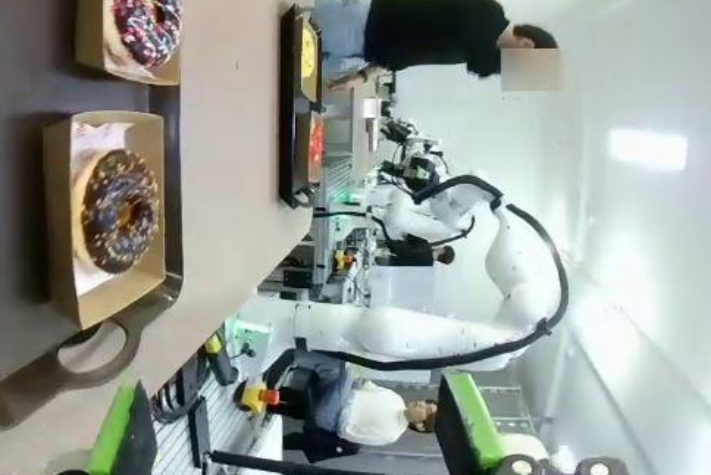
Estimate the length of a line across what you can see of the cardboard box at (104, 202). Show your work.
Physical size ≈ 15.1 cm
Opposite edges: (102, 112), (107, 316)
Size in pixels = sqrt((107 - 102)^2 + (316 - 112)^2) = 204 px
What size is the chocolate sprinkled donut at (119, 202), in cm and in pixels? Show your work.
Physical size ≈ 9.2 cm
Opposite edges: (119, 150), (119, 272)
Size in pixels = 272 - 150 = 122 px
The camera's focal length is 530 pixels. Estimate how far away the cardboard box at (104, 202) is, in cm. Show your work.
Depth = focal length * physical size / size in pixels = 530 * 15.1 / 204 = 39.2 cm
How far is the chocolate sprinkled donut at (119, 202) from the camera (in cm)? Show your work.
Depth = focal length * physical size / size in pixels = 530 * 9.2 / 122 = 40.0 cm
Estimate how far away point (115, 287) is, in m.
0.399
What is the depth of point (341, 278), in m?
2.932
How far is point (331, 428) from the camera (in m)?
3.281
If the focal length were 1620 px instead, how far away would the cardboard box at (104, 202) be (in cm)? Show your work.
Depth = focal length * physical size / size in pixels = 1620 * 15.1 / 204 = 119.9 cm
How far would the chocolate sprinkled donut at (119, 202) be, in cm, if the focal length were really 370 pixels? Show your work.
Depth = focal length * physical size / size in pixels = 370 * 9.2 / 122 = 27.9 cm
